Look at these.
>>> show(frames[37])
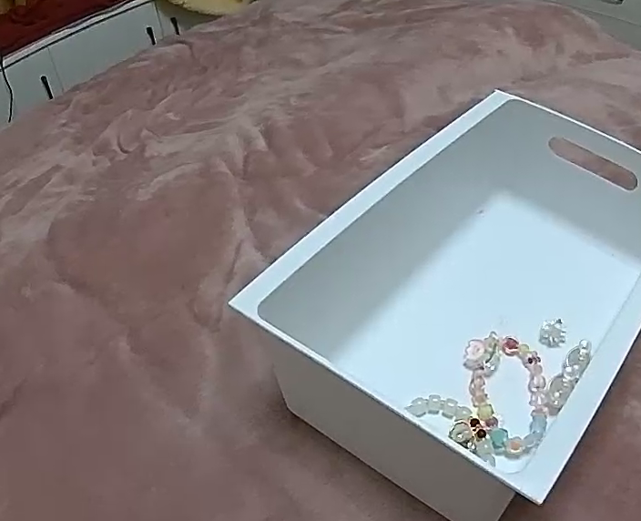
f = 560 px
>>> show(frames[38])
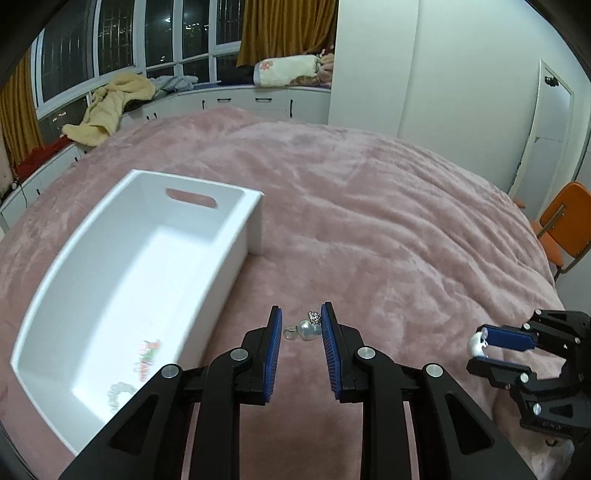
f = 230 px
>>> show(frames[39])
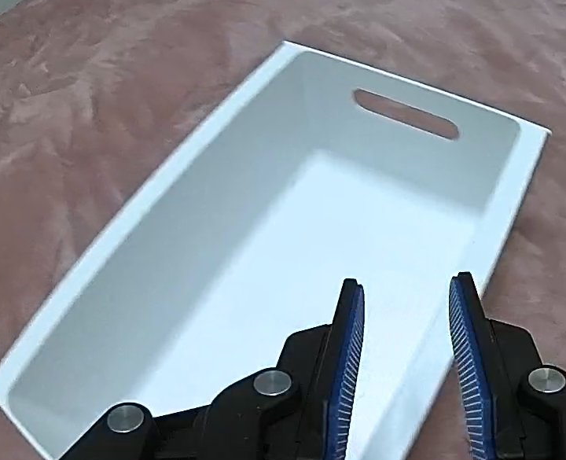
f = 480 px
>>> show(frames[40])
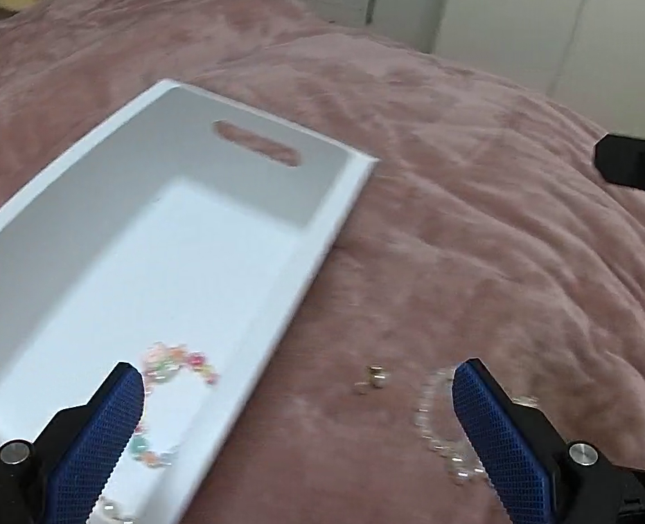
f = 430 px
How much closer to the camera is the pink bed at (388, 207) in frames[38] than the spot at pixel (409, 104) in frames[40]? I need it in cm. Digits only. 21.2
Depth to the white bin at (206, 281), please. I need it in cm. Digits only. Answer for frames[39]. 33.2
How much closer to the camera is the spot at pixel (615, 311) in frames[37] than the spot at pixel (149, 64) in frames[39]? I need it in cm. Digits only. 9.1
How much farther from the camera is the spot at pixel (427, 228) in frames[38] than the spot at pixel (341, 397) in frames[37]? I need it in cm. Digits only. 5.1
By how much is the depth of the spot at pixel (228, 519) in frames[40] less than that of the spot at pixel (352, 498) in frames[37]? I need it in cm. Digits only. 8.9
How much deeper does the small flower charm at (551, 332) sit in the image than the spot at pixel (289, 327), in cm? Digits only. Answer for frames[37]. 5.0
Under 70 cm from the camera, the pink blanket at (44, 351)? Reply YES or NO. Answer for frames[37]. YES
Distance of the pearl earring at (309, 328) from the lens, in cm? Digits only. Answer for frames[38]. 12.1
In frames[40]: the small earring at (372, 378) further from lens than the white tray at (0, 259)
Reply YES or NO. YES
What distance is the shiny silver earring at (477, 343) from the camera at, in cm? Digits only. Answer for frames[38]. 11.8
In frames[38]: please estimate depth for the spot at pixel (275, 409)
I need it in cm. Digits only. 17.1
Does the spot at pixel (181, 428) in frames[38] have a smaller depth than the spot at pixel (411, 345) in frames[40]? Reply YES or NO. YES
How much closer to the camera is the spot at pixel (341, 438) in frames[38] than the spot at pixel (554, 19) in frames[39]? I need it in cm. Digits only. 31.7
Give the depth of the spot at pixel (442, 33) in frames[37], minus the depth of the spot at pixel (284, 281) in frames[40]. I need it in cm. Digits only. 51.3
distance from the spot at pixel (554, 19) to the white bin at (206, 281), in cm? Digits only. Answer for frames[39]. 48.7
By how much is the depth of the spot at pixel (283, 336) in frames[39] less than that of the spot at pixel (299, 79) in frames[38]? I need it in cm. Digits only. 85.9
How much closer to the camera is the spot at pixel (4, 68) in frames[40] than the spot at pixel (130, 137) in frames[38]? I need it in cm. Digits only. 8.3
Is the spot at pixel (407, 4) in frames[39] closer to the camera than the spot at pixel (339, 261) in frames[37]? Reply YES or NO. NO
